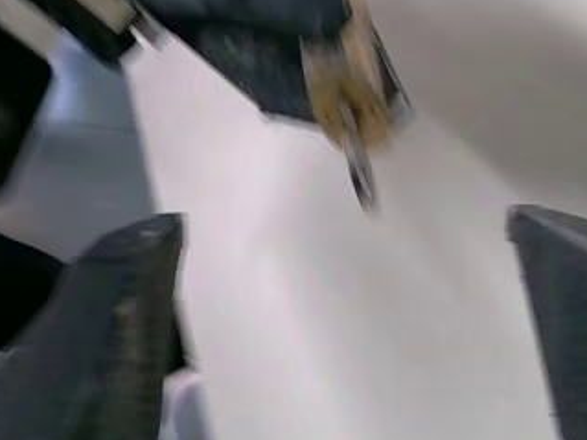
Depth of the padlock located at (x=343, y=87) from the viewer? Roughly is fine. 11 centimeters.
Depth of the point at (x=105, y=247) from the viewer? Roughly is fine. 9 centimeters.
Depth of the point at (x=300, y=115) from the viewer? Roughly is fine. 12 centimeters.
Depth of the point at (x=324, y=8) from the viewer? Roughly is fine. 10 centimeters.
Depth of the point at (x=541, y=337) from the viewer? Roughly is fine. 10 centimeters.
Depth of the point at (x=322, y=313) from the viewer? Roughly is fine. 24 centimeters.
